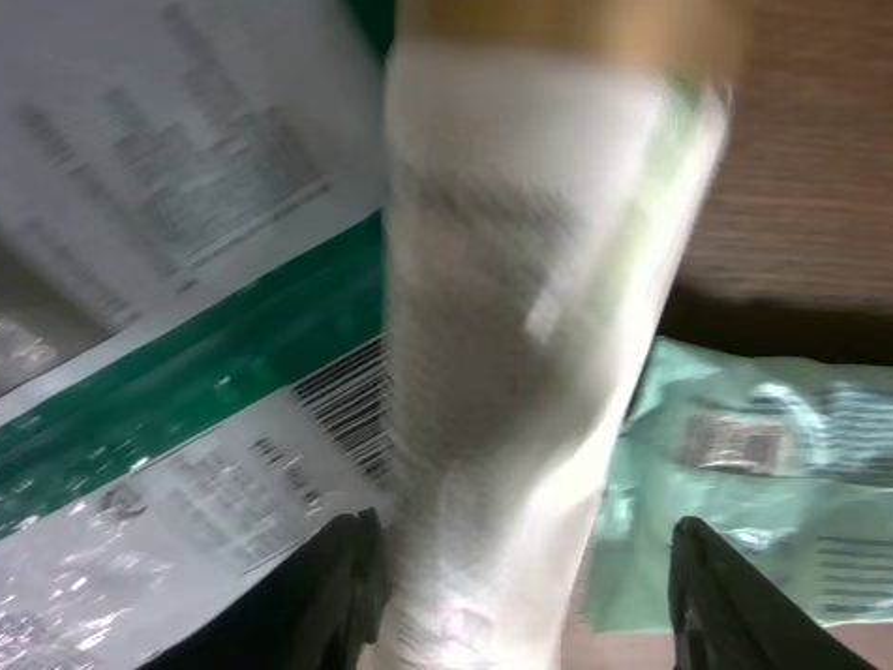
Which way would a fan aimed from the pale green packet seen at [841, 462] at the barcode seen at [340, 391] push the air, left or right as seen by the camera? left
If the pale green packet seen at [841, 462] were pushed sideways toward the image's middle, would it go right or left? left
